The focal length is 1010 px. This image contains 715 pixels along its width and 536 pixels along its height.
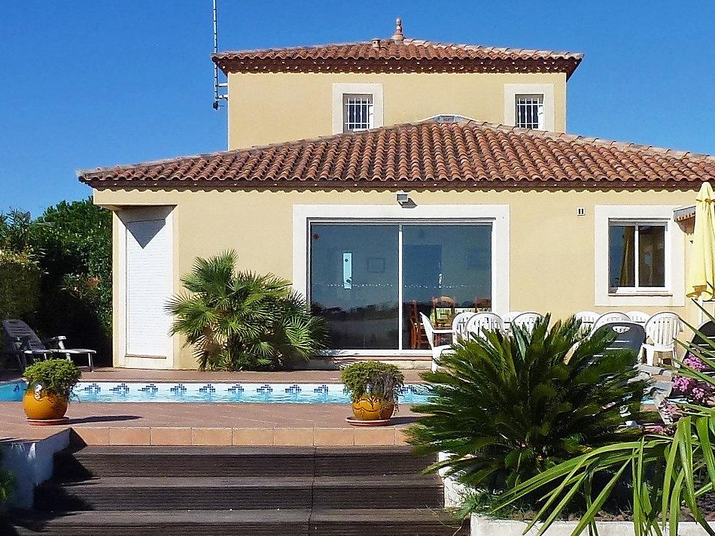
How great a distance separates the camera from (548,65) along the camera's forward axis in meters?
22.9

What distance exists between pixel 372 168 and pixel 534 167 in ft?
9.47

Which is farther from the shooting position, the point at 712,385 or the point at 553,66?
the point at 553,66

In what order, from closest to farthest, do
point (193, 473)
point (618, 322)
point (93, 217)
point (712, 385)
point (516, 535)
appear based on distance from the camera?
point (712, 385) < point (516, 535) < point (193, 473) < point (618, 322) < point (93, 217)

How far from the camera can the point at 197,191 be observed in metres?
17.4

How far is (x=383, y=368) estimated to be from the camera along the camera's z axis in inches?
384

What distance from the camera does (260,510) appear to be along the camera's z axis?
7823 mm

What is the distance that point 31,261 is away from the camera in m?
23.3

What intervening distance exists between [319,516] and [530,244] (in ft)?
34.0

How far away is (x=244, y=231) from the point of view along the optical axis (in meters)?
17.3

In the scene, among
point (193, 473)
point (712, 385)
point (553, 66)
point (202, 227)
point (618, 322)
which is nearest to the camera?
point (712, 385)

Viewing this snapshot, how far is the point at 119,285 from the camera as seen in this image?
17638mm

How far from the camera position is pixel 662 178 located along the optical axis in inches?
671

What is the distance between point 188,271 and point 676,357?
8.88 metres

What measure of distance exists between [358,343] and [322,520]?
1019cm

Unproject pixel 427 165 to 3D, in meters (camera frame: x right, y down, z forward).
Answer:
(1.27, -1.83, 18.10)

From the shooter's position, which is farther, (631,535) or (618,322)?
(618,322)

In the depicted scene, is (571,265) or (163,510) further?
(571,265)

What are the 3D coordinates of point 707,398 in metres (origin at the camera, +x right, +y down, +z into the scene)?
(1.93, 0.72, 5.43)

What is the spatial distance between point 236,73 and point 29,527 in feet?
55.8

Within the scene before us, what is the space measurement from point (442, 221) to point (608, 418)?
34.7ft

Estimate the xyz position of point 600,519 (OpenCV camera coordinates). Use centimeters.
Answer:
(172, 178, 698)

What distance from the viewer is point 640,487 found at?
2.59m
